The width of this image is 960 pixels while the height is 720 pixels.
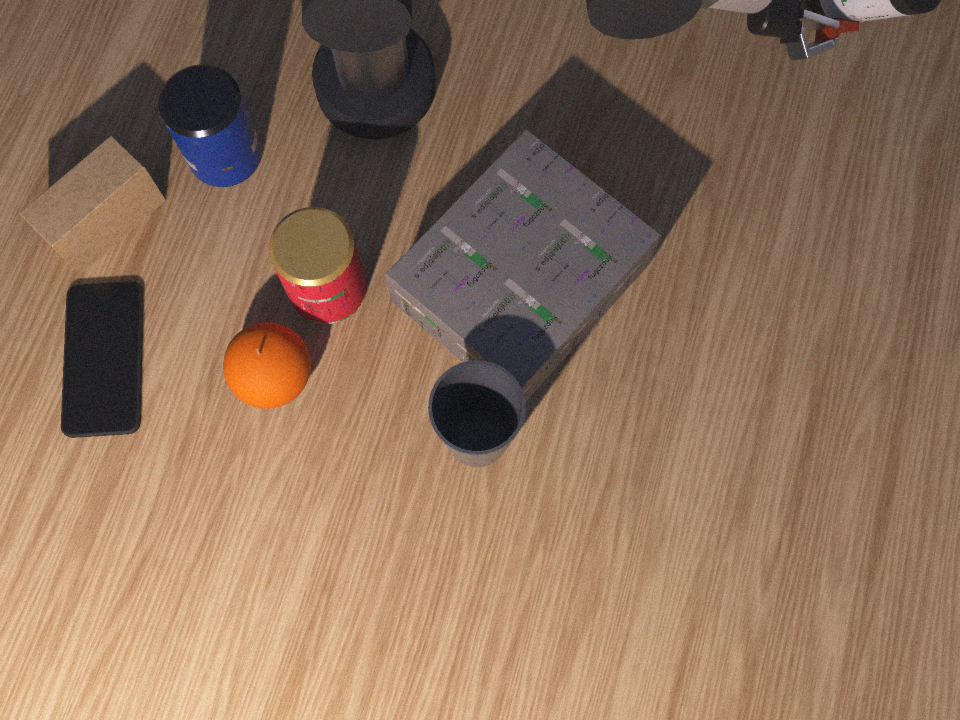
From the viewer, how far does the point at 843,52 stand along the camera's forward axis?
3.737 feet

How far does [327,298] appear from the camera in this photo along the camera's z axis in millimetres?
988

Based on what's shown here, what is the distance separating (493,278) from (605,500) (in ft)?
0.735

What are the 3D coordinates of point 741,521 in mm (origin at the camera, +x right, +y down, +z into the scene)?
(235, 145, 1002)

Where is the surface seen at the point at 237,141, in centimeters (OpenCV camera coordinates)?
(-22.4, -20.2, 103.1)

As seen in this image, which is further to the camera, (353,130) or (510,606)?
(353,130)

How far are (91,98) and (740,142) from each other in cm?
65.3

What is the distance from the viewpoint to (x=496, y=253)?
998mm

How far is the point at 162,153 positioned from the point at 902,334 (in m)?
0.739

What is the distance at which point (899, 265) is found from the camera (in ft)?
3.517

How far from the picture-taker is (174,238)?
1.082 m

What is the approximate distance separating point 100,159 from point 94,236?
0.235 ft

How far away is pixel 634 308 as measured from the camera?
1060 millimetres

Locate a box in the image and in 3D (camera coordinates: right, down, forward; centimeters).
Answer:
(522, 263), at (3.8, -8.6, 99.5)

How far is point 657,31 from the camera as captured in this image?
0.925 metres

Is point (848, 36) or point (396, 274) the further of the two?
point (848, 36)

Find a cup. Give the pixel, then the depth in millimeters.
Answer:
(477,411), 1027 millimeters

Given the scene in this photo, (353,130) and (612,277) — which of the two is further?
(353,130)

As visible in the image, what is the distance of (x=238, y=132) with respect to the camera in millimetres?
1023
